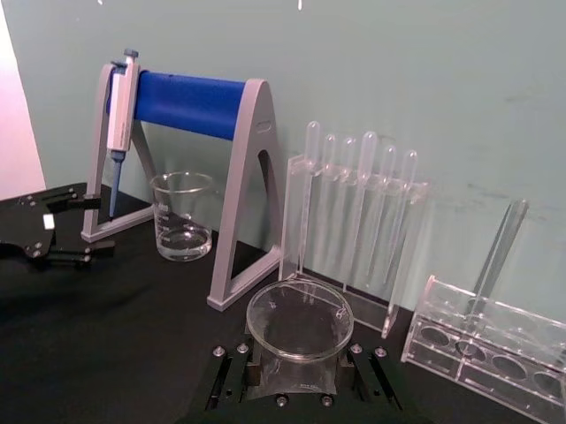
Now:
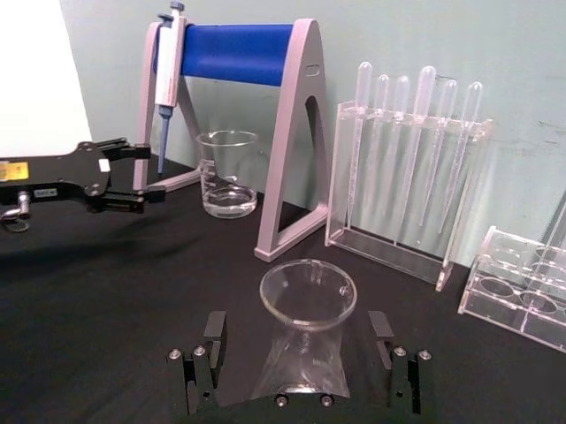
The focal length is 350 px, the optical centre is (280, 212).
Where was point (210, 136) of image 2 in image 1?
[164, 178]
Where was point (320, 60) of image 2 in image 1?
[271, 117]
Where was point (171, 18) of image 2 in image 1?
[124, 66]
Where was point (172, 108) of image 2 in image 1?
[124, 152]
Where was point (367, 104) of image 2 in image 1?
[316, 159]
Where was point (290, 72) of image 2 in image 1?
[242, 128]
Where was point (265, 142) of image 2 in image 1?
[221, 183]
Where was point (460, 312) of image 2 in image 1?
[402, 360]
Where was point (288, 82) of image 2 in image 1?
[240, 137]
